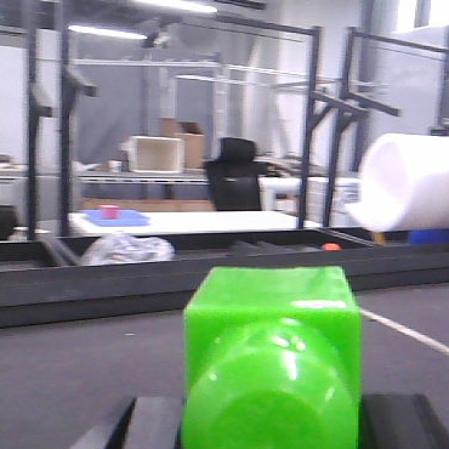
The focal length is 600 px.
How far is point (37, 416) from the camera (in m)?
0.766
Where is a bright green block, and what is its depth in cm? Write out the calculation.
Location: (272, 334)
Opposite edges: (183, 424), (357, 424)
Size in pixels = 357 - 183 = 174 px
Real size ~ 2.9 cm
Distance = focal length * real size / size in pixels = 600 * 2.9 / 174 = 10.0 cm
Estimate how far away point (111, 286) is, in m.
1.116
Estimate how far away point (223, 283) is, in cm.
13.4
